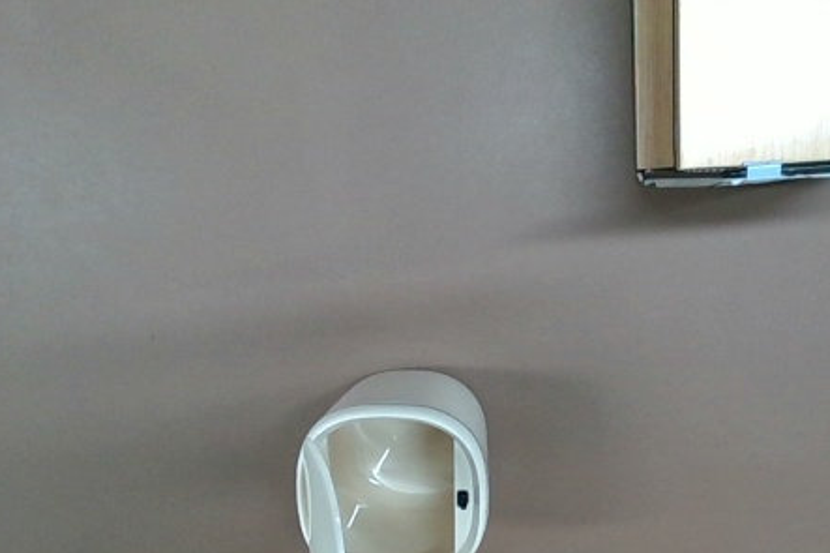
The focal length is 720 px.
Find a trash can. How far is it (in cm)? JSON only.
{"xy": [396, 463], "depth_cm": 63.6}
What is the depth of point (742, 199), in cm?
57.6
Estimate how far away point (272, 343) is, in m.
0.616
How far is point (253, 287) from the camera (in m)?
0.605
